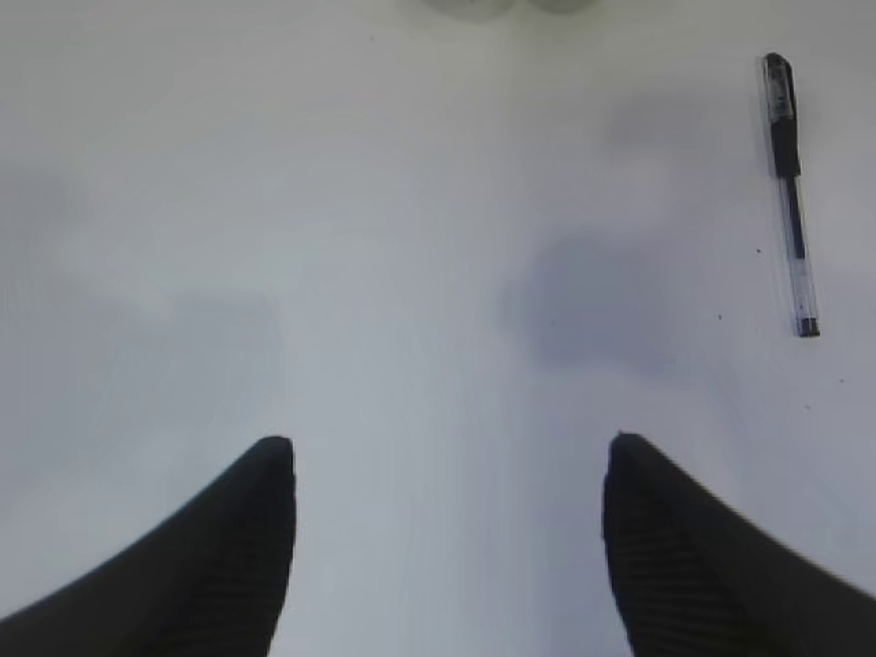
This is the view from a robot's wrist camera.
how much do we translate the arm in the plane normal to the approach direction to target the pen
Roughly is fine. Answer in a sentence. -> To face the pen head-on, the hand should translate 18 cm right and 0 cm up.
How far forward must the end effector still travel before its fingertips draw level with the pen? Roughly is fine. Answer in a sentence. -> Projected onto the approach axis, the distance from the fingertips to the pen comes to 25 cm.
